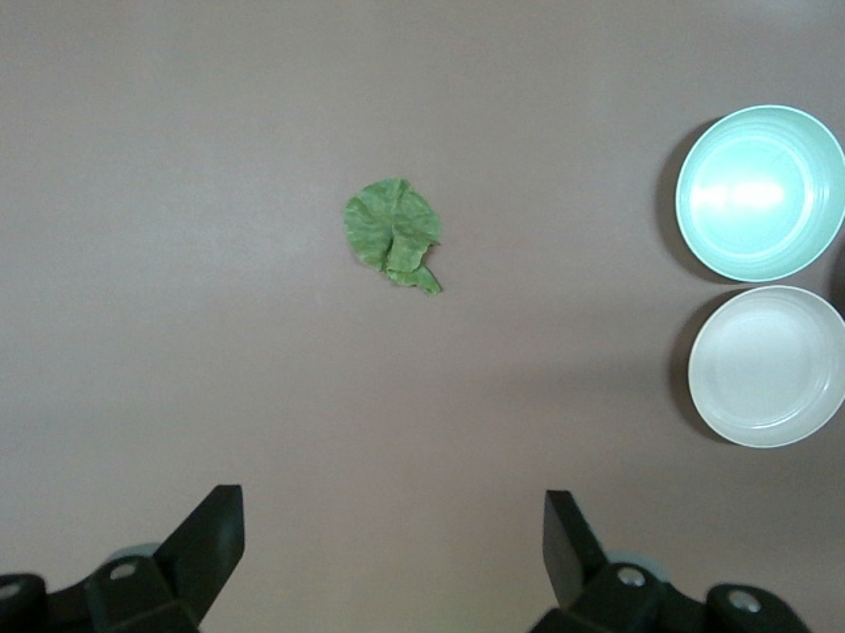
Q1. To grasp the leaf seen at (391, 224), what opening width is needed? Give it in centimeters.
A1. Maybe 10.8 cm.

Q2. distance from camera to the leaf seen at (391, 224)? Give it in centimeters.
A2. Close to 60.3 cm.

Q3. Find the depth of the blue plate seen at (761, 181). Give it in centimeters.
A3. Around 59.5 cm.

